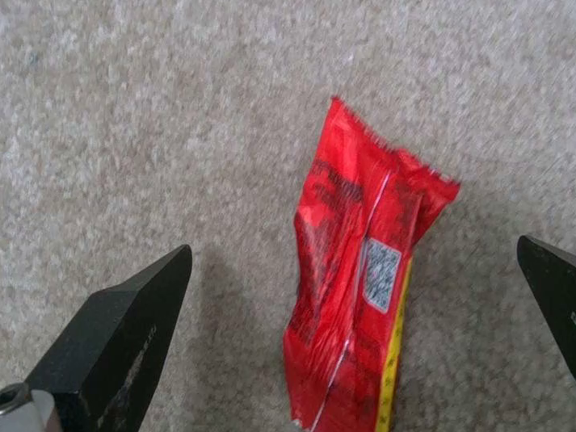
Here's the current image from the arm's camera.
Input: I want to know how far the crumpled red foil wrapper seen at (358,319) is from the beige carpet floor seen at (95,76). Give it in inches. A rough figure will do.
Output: 5
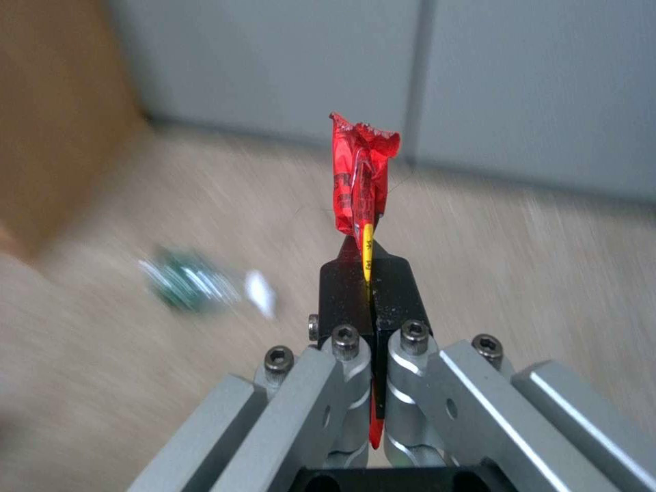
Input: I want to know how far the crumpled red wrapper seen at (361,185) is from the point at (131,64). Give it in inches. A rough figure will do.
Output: 27
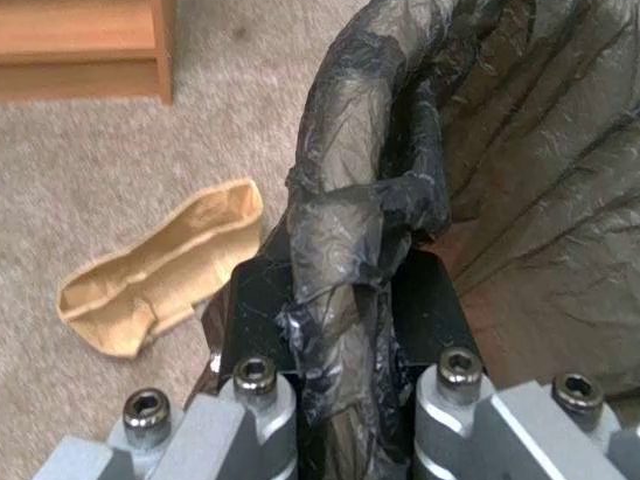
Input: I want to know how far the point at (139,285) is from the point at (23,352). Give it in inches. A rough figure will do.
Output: 5
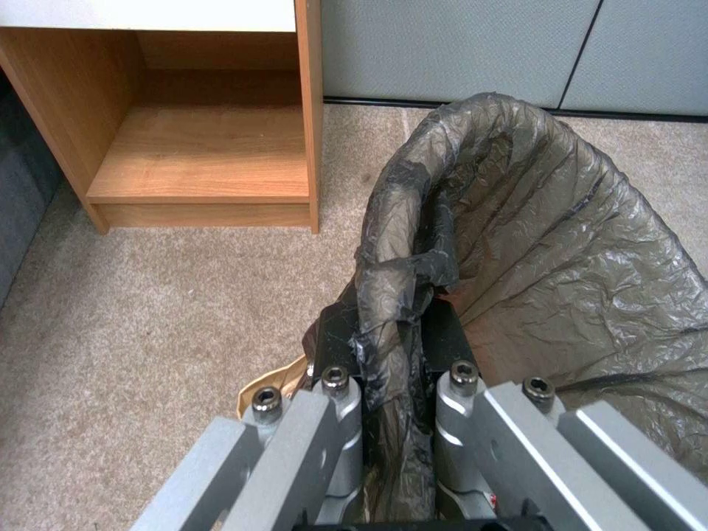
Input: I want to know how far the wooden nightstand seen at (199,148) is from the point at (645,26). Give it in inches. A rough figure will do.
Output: 36
